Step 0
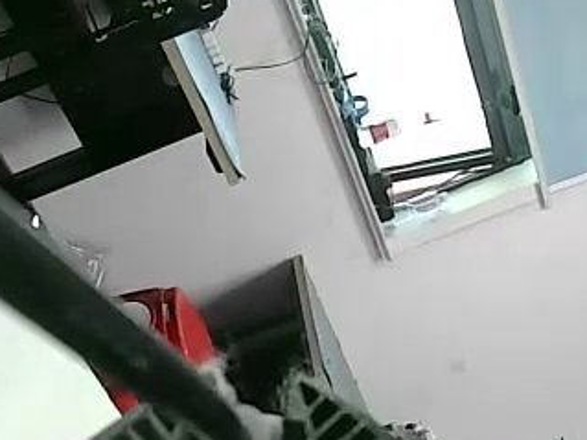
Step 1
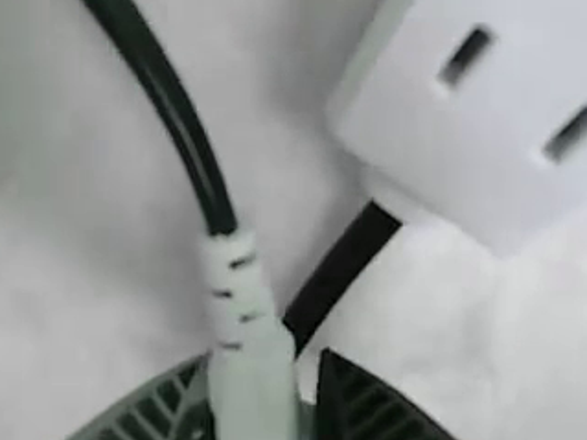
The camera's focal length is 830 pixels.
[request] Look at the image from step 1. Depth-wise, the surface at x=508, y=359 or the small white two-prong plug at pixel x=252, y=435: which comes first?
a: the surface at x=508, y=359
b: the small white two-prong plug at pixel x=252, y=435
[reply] b
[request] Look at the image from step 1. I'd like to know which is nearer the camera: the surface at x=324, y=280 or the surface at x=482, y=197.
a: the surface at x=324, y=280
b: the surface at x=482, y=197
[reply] b
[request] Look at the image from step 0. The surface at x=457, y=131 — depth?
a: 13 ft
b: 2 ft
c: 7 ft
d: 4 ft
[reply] c
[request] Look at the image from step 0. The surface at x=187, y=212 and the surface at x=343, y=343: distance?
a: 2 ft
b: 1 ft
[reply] a
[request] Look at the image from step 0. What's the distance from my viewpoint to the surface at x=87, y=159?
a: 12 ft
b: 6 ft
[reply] b
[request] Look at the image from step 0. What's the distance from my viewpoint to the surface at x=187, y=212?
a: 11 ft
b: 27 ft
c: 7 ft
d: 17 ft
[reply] c
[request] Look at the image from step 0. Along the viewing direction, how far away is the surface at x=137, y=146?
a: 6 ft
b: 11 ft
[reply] a
